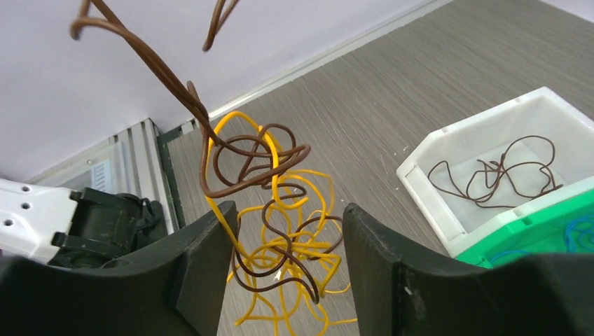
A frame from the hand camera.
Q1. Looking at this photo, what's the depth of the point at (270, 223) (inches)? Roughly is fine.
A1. 16 in

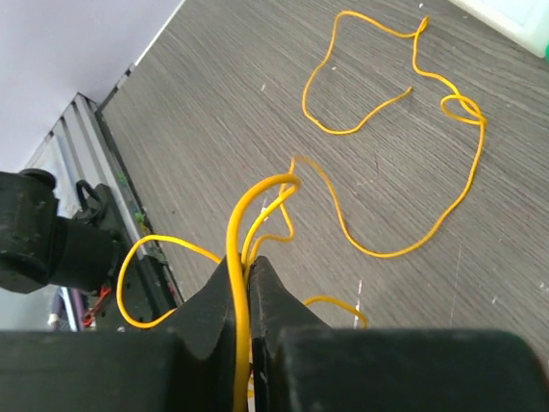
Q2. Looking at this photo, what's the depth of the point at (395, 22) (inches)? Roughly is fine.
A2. 12 in

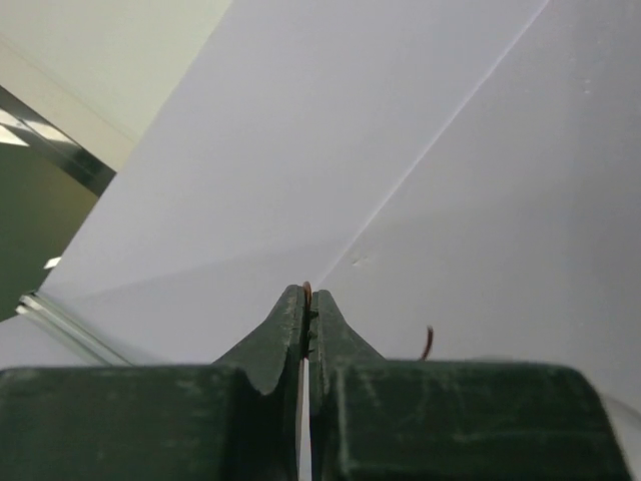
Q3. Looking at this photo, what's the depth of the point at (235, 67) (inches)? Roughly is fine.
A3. 24 in

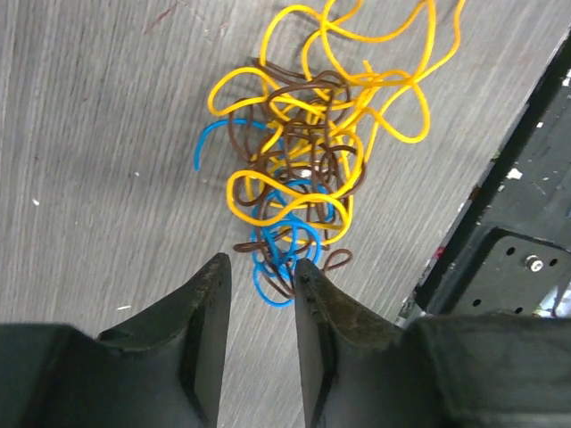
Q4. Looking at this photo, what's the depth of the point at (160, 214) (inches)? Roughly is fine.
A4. 7 in

